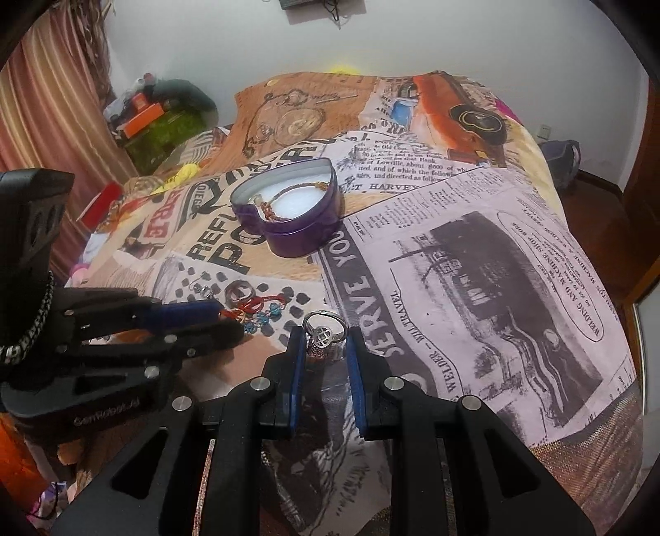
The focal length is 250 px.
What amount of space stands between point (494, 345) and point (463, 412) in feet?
0.237

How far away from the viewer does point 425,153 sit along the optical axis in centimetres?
25.2

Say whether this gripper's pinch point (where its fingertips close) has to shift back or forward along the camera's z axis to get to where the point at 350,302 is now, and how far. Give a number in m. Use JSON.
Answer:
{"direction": "forward", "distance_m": 0.027}

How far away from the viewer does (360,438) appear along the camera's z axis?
93mm

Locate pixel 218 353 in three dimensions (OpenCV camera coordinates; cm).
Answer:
(-6.2, 4.9, 14.1)

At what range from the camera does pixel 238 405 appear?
0.217 feet

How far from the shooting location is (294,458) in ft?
0.280

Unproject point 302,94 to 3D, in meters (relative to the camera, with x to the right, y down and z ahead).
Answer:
(-0.047, -0.454, 0.535)

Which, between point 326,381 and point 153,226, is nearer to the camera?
point 326,381

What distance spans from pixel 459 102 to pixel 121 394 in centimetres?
74.0

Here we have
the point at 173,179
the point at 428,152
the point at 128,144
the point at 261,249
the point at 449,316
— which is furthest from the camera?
the point at 128,144

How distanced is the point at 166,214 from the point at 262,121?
37.9 cm

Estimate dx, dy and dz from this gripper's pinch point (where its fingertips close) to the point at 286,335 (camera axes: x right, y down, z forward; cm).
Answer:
(-2.2, 0.1, 2.2)

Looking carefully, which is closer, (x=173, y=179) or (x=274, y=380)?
(x=274, y=380)

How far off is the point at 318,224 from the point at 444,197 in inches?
4.63

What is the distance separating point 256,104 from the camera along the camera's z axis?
551 mm

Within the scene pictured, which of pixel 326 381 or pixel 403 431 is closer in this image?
pixel 403 431

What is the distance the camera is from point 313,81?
57.4cm

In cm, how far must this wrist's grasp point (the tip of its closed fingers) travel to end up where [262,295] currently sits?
6.7

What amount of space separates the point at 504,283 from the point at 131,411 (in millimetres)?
206

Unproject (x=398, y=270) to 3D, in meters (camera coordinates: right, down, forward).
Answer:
(0.051, -0.001, 0.163)

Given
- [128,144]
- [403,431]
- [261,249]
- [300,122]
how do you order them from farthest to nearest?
[128,144] → [300,122] → [261,249] → [403,431]

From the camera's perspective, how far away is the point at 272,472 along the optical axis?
0.079m

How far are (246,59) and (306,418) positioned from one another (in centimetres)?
170.6

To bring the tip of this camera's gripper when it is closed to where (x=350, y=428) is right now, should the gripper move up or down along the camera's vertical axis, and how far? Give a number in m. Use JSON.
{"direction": "down", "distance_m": 0.031}

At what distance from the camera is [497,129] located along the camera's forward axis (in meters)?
0.401

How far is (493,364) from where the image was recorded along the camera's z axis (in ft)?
0.329
